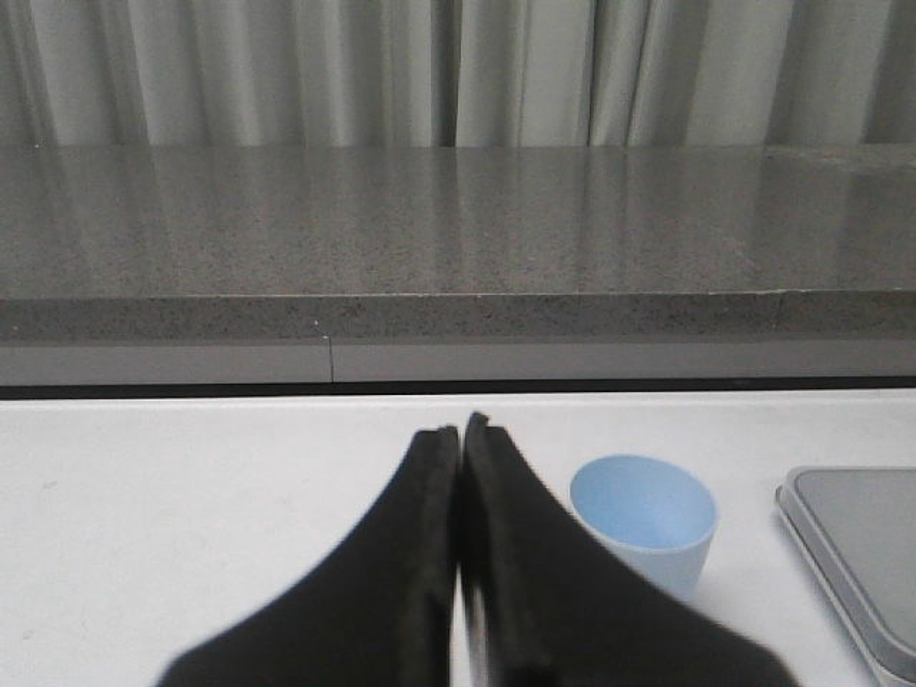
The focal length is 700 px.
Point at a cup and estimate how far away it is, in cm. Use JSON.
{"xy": [644, 507], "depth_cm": 40.6}
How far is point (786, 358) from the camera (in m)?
0.62
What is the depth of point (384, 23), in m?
1.15
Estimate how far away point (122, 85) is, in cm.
115.0
